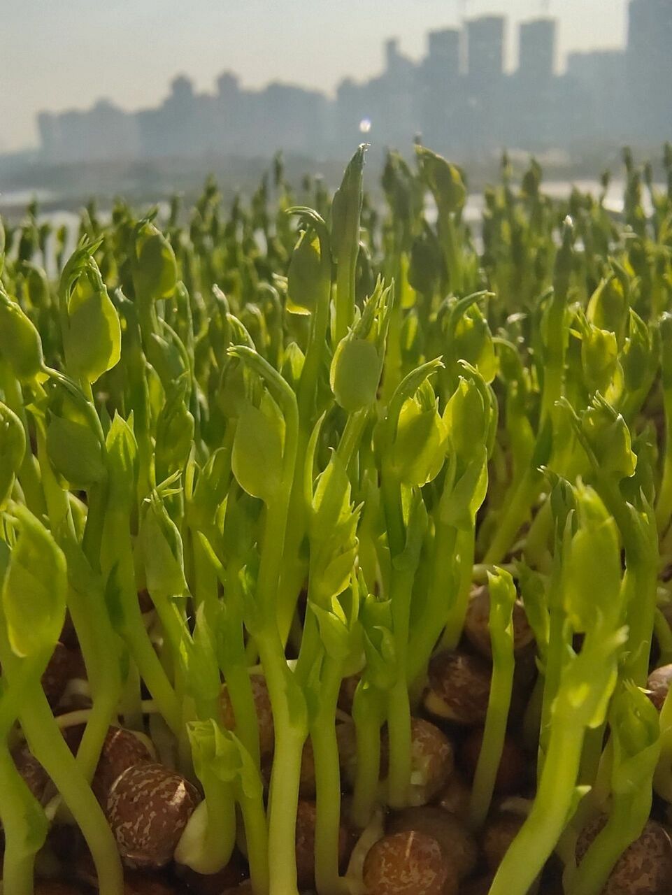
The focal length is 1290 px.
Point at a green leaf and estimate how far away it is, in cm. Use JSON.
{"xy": [592, 565], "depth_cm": 7.9}
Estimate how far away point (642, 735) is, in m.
0.09
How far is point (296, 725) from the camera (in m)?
0.09
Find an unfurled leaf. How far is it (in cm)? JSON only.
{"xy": [258, 452], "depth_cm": 8.9}
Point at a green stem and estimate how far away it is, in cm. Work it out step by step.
Location: (492, 738)
Edges: (476, 828), (512, 640)
Span in the image = sqrt((512 - 476)^2 + (828 - 640)^2) = 191 px
Real span ≈ 1.5 cm
Distance = focal length * real span / span in the image = 1290 * 1.5 / 191 = 10.1 cm
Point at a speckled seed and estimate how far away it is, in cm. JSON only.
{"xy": [149, 814], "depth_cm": 9.7}
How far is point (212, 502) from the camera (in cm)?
10.1
